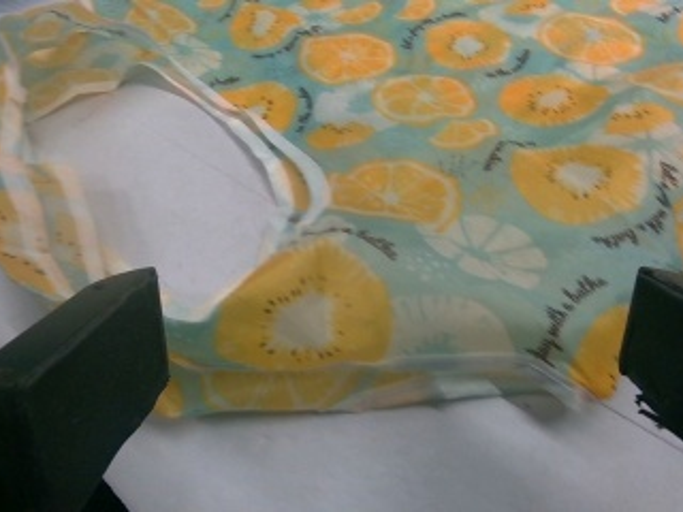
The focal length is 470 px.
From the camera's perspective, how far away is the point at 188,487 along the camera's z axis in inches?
5.26

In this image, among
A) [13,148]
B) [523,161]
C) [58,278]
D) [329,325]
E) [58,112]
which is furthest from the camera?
[58,112]

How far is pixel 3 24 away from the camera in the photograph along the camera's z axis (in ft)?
0.71

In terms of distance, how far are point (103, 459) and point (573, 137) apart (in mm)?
195

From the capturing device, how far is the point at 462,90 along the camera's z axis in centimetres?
22.7

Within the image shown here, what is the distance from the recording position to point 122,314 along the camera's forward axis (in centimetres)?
7.5

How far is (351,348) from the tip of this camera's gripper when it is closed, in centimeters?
2.4

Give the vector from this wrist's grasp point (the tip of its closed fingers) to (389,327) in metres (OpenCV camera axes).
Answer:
(0.002, 0.013, 0.013)

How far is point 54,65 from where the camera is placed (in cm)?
23.4

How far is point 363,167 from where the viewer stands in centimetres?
19.5

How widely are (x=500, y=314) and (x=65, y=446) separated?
0.10 meters

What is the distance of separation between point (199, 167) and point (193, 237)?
4.1cm

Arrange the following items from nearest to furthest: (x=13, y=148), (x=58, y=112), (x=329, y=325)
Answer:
(x=329, y=325)
(x=13, y=148)
(x=58, y=112)

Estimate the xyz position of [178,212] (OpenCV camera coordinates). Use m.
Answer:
(-0.069, -0.019, 0.197)

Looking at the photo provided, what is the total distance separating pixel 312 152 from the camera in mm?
207

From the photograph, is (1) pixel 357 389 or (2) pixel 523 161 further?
(2) pixel 523 161

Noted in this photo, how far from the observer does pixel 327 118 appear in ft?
0.72

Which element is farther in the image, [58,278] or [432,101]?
[432,101]

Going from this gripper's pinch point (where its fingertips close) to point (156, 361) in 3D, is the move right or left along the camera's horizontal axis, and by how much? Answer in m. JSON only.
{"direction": "left", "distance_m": 0.045}

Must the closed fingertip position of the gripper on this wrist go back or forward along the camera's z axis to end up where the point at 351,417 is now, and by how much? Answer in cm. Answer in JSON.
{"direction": "forward", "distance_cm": 2.9}

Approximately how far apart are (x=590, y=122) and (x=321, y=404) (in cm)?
16.3

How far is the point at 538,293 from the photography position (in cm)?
13.1

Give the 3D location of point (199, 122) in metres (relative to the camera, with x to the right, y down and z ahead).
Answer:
(-0.070, -0.066, 0.231)

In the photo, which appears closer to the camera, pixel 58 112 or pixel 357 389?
pixel 357 389

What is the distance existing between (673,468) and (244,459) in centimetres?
12.2

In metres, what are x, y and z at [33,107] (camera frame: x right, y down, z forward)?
(-0.157, -0.076, 0.237)

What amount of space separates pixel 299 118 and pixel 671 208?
0.514 feet
